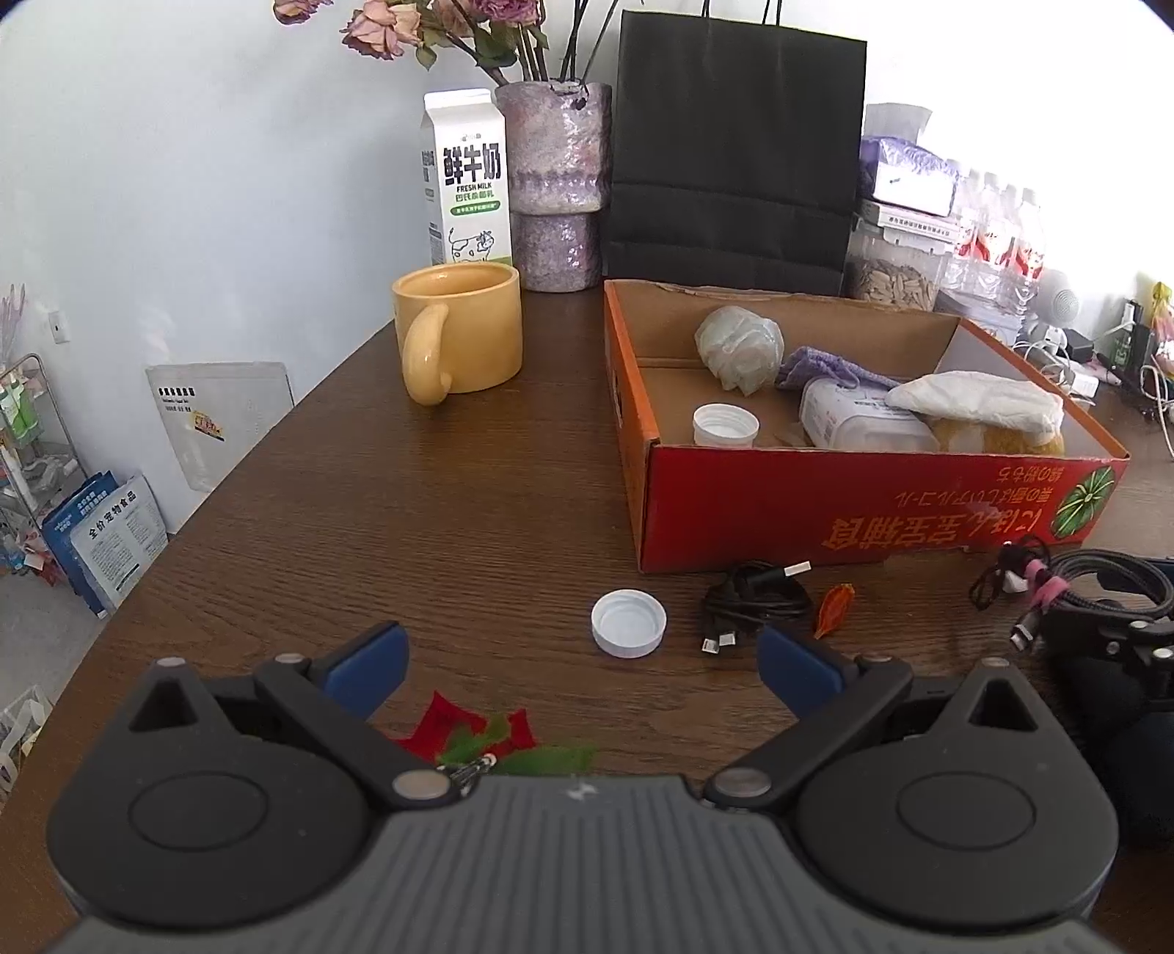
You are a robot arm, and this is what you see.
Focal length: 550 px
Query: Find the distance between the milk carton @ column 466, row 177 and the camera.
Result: That's 46.0cm.
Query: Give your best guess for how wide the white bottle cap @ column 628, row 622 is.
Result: Maybe 3.0cm.
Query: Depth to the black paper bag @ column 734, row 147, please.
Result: The black paper bag @ column 734, row 147 sits about 45.6cm away.
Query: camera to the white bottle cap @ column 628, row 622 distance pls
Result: It's roughly 21.4cm from the lens.
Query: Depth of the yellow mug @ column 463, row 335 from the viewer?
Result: Estimated at 35.7cm.
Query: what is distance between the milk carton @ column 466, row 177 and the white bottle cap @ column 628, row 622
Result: The distance is about 45.1cm.
